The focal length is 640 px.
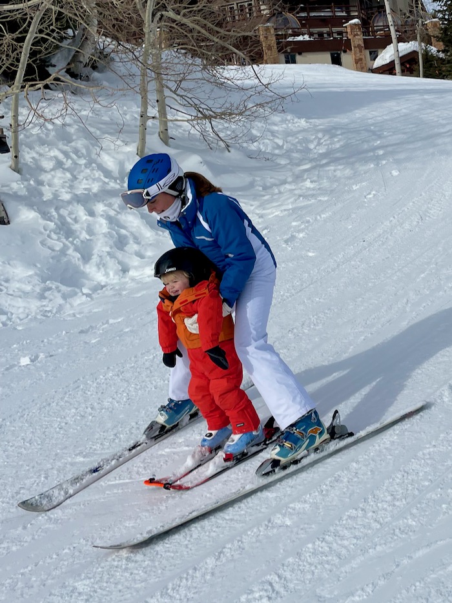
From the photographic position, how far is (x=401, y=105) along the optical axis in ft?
49.8

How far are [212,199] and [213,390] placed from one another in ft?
3.19

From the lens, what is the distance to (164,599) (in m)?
2.42

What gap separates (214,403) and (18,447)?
145 cm

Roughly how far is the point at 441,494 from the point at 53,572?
1.67 metres

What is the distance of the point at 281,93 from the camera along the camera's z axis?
16859mm

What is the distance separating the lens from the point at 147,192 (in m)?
3.11

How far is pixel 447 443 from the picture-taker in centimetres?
304

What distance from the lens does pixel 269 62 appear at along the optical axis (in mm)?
29031

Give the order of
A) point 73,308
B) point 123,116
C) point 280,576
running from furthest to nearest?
point 123,116 → point 73,308 → point 280,576

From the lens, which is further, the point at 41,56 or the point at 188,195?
the point at 41,56

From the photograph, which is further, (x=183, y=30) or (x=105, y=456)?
(x=183, y=30)

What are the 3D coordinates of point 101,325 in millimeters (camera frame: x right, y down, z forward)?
(-1226, 238, 6301)

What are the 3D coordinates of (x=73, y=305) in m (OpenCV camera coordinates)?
(-1.67, 0.05, 7.04)

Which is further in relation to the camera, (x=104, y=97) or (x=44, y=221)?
(x=104, y=97)

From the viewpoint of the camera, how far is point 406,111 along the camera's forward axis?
47.0 feet

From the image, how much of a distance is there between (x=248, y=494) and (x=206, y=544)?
1.21 feet

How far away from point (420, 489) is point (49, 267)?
238 inches

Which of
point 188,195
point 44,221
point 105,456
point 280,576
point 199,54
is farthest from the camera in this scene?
point 199,54

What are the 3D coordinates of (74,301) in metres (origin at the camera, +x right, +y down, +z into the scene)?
(-1.68, 0.00, 7.13)

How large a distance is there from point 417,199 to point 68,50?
9902 mm

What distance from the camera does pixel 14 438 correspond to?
4.25m

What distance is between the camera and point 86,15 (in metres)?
9.93
